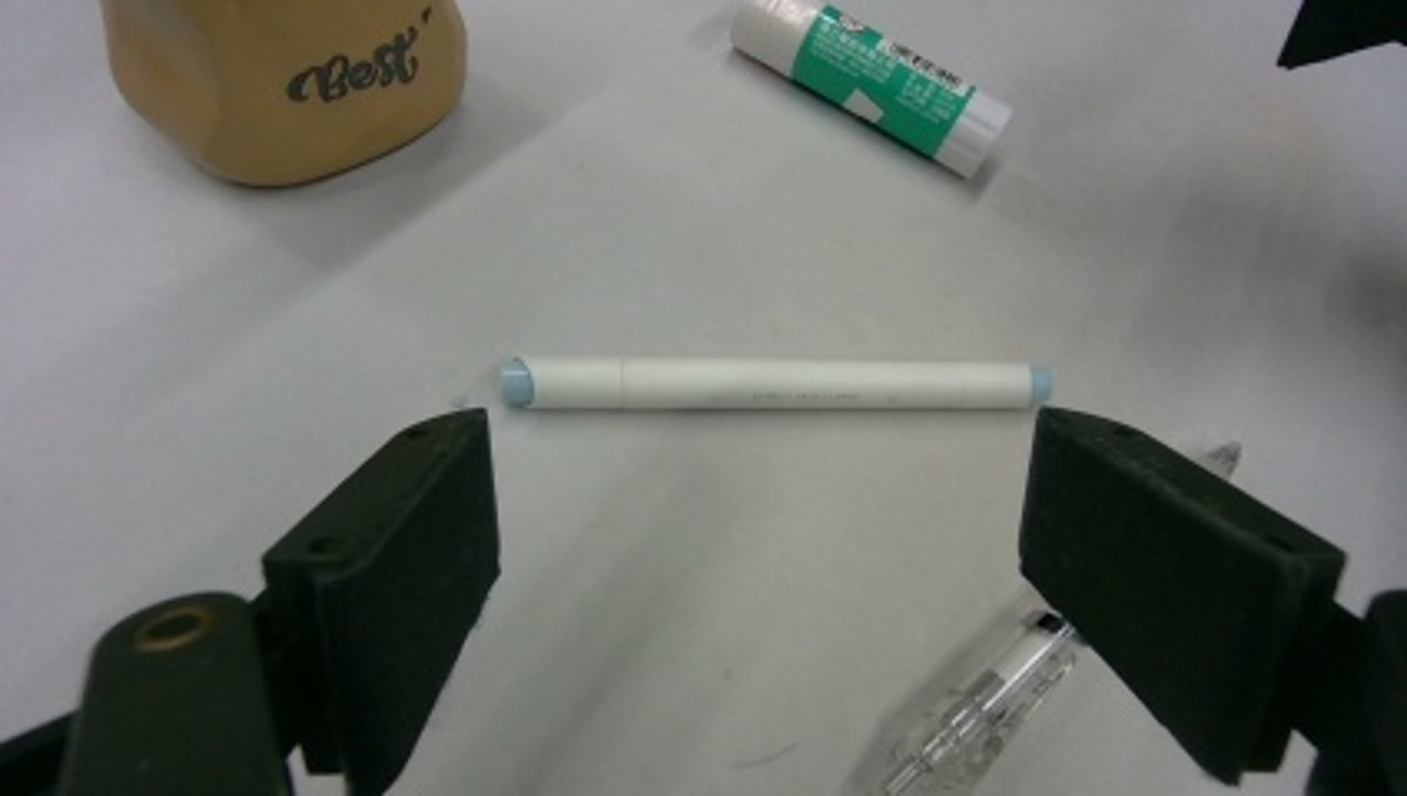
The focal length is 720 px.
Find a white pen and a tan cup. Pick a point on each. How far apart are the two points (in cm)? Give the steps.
White pen: at (549, 383), depth: about 16.6 cm
Tan cup: at (287, 87), depth: about 16.2 cm
Difference across the image: about 9.0 cm
Depth difference = 16.6 - 16.2 = 0.4 cm
Distance = sqrt(difference across the image^2 + depth difference^2) = sqrt(9.0^2 + 0.4^2) = 9.0 cm
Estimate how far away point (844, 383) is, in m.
0.183
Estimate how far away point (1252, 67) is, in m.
0.322
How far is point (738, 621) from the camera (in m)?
0.158
